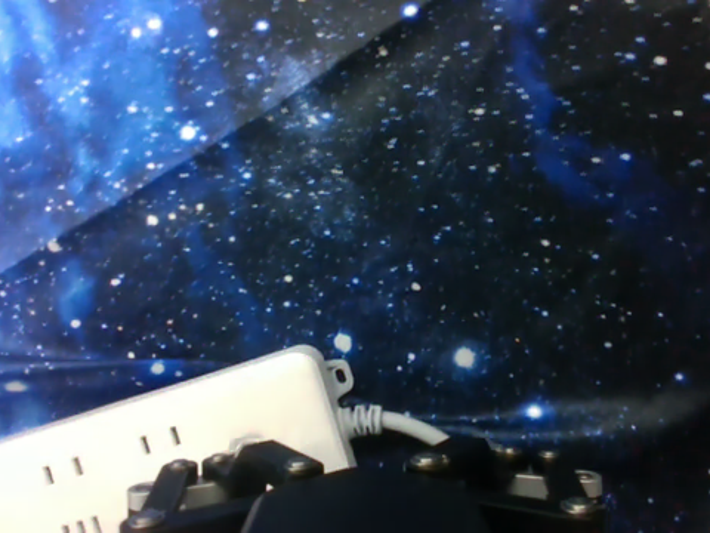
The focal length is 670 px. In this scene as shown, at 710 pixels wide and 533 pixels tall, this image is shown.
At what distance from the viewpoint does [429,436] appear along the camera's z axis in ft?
0.917

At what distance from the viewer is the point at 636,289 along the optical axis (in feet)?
0.939

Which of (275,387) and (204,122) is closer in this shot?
(275,387)

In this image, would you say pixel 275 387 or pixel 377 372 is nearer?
pixel 275 387

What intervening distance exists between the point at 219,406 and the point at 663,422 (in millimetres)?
187

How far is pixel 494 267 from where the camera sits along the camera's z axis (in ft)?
0.954

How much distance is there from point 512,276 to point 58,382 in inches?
7.85

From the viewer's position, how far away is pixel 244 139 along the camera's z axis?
297mm

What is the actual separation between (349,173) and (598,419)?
0.152m

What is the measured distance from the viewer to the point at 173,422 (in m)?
0.271

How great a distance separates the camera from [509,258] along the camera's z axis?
290 mm

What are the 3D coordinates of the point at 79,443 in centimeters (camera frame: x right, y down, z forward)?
(-11.0, 7.1, 27.4)

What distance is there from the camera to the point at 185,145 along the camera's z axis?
0.299m

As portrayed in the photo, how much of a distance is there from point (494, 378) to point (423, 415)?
0.115ft

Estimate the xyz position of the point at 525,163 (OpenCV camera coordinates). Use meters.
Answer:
(0.075, -0.045, 0.289)

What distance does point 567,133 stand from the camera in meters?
0.288

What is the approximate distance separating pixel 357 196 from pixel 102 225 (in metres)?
0.114

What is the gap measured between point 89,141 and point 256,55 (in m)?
0.083

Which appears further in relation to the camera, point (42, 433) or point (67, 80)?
point (67, 80)

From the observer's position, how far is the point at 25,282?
0.304 m

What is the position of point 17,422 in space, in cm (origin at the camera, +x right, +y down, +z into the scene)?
(-14.9, 6.9, 30.2)
